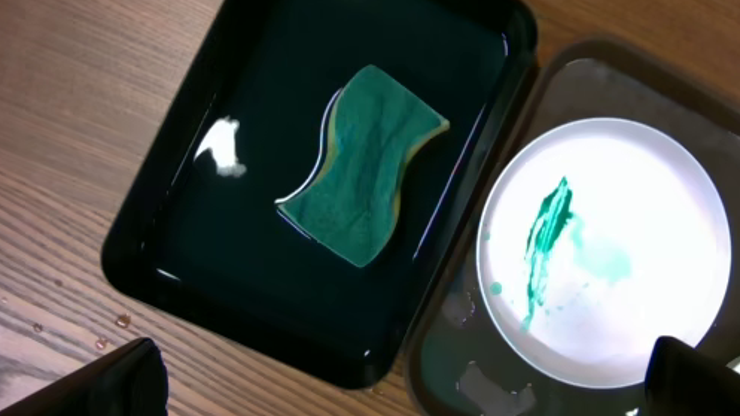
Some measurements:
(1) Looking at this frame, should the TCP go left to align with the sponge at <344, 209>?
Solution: Yep.
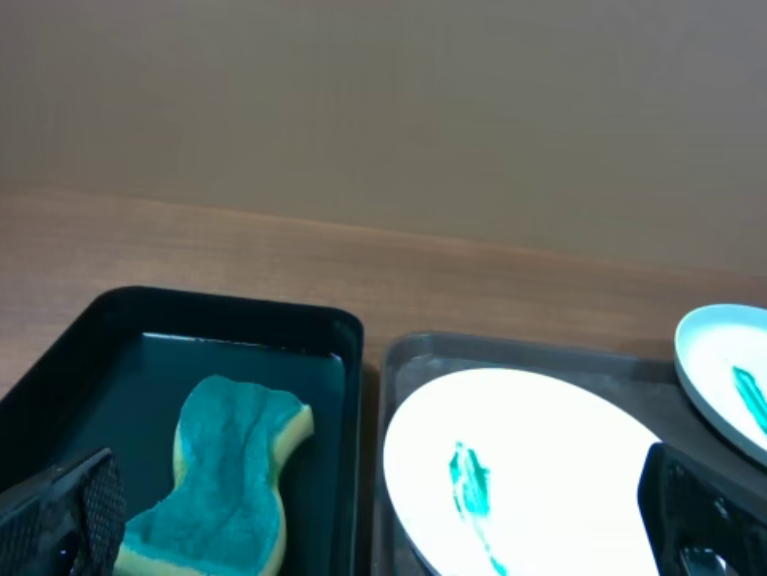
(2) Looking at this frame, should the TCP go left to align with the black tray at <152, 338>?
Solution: Yep.
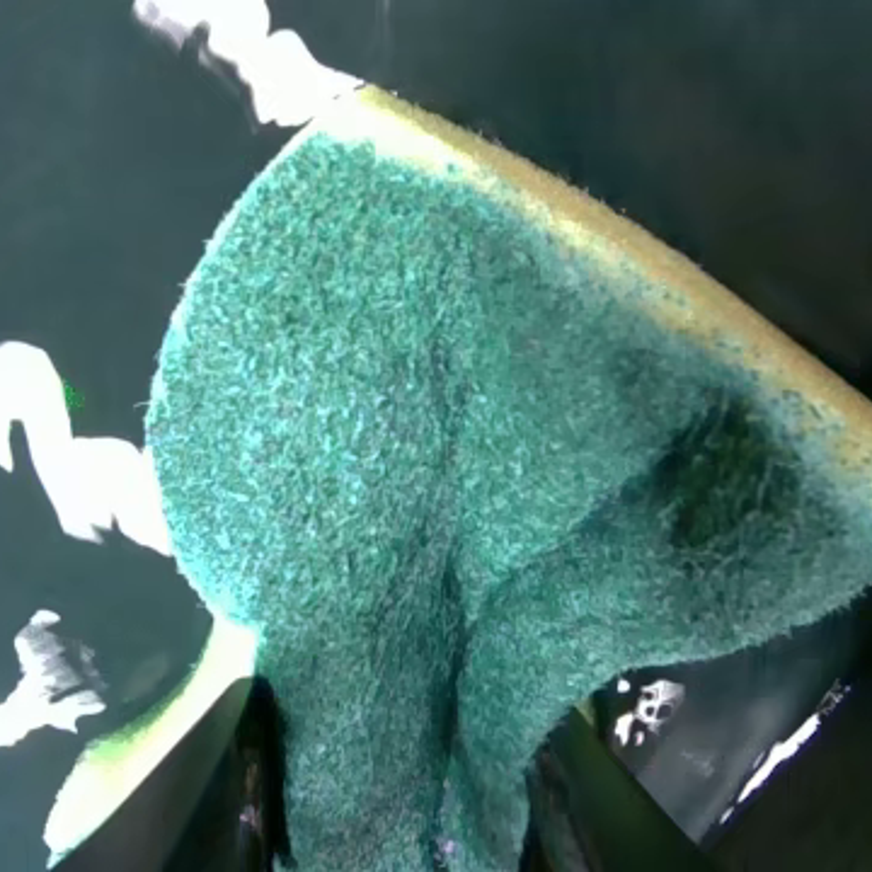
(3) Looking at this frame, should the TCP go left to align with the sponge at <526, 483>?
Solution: Nope.
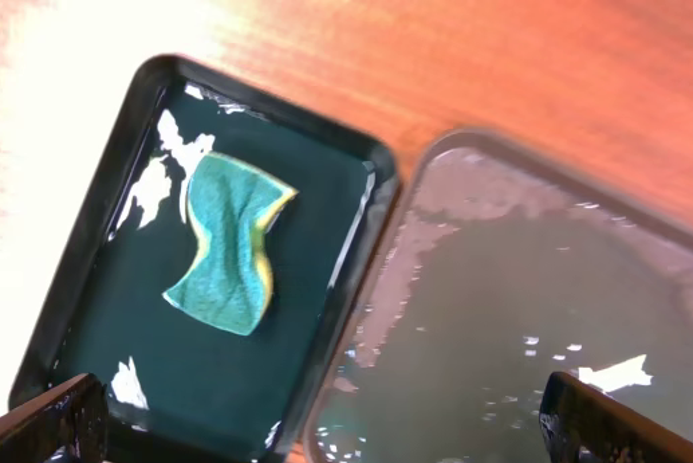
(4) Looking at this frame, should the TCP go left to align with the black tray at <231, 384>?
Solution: Yep.
